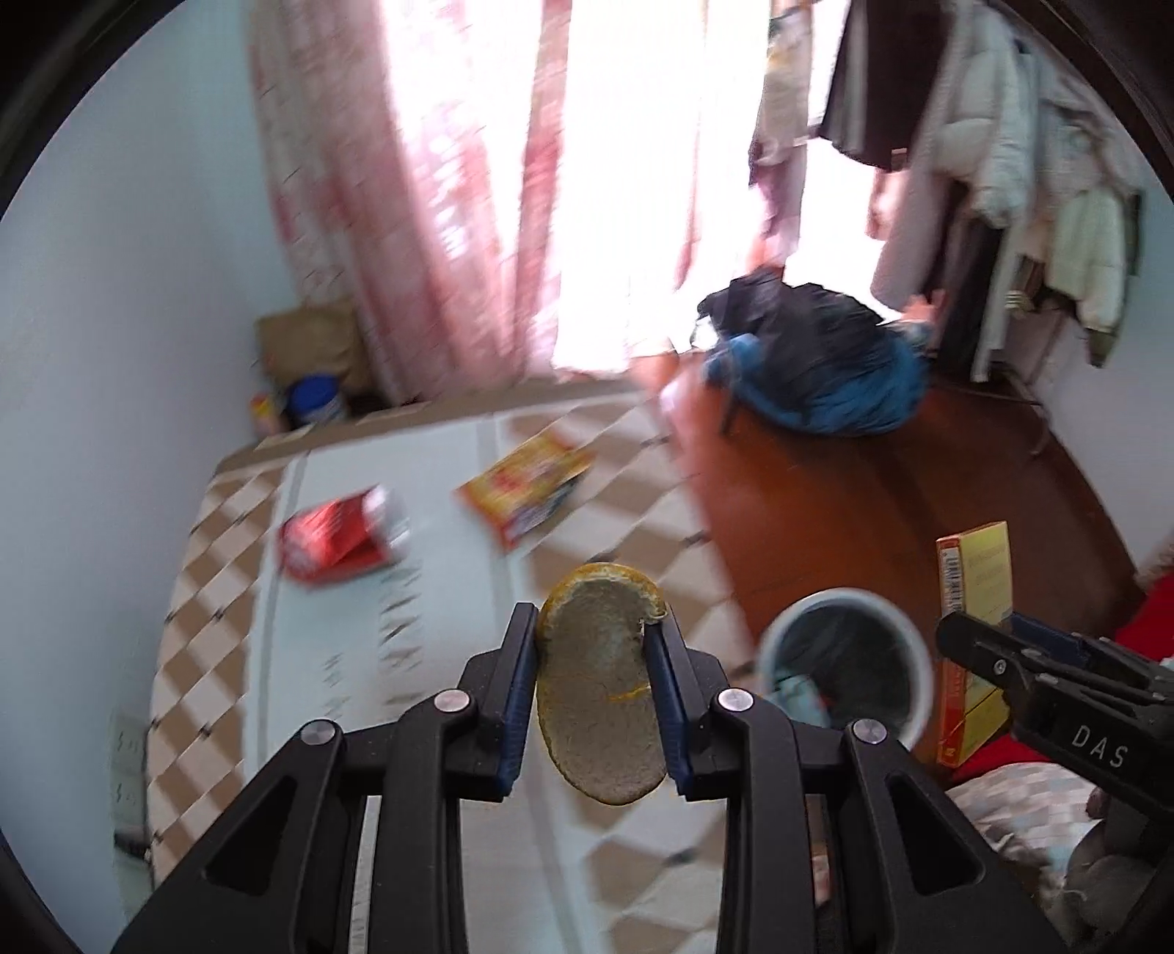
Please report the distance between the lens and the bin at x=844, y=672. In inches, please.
The bin at x=844, y=672 sits about 22.8 inches away.
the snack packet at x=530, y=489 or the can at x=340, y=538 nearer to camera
The nearer one is the can.
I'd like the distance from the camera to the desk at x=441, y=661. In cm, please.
It's 31.2 centimeters away.
